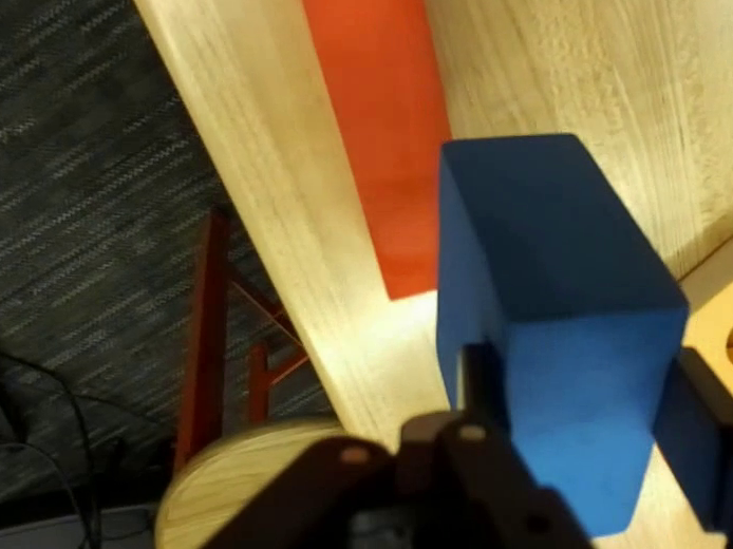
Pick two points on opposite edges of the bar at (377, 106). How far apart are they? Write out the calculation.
True span ≈ 3.7 cm
Opposite edges: (335, 118), (443, 89)
Span in pixels = sqrt((443 - 335)^2 + (118 - 89)^2) = 112 px
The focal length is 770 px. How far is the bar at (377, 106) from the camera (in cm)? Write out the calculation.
Depth = focal length * true span / span in pixels = 770 * 3.7 / 112 = 25.4 cm
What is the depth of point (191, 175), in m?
1.30
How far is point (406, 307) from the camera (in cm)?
34.2
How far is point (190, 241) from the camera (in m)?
1.36
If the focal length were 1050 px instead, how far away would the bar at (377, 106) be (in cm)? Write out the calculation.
Depth = focal length * true span / span in pixels = 1050 * 3.7 / 112 = 34.7 cm
